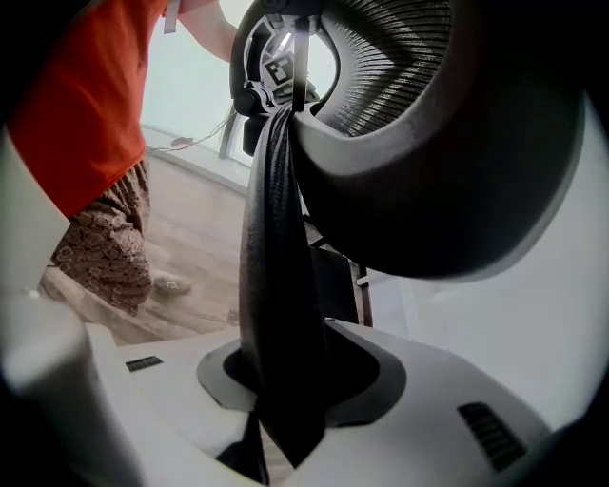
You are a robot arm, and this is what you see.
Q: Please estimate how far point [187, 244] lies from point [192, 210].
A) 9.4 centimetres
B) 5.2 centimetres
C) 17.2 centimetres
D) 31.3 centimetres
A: D
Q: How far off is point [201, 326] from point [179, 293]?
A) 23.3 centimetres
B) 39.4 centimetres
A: A
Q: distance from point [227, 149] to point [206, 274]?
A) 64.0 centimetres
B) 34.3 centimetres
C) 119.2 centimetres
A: C
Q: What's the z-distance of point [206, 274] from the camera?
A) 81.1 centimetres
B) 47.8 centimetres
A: A
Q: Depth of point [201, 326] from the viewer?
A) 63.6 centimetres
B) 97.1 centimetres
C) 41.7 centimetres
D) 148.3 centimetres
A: A
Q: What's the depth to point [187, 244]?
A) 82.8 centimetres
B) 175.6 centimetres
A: A
